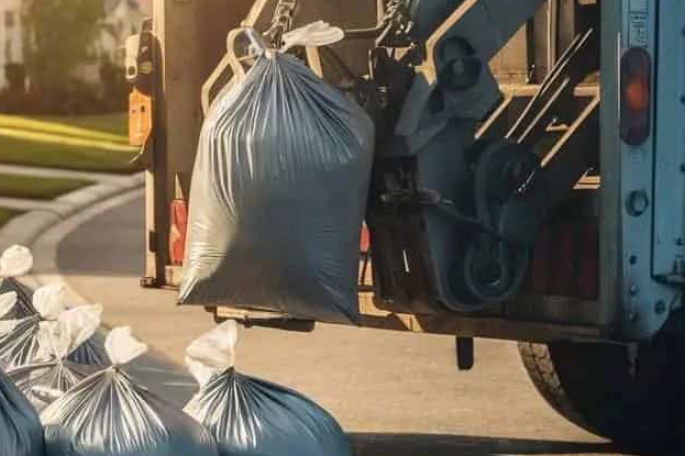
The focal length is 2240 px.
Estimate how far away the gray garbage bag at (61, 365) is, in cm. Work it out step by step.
Endpoints: (9, 376), (101, 308)
Physical size: about 32.9 cm
Apparent size = sqrt((101 - 9)^2 + (376 - 308)^2) = 114 px
Distance = focal length * physical size / apparent size = 2240 * 32.9 / 114 = 646.5 cm
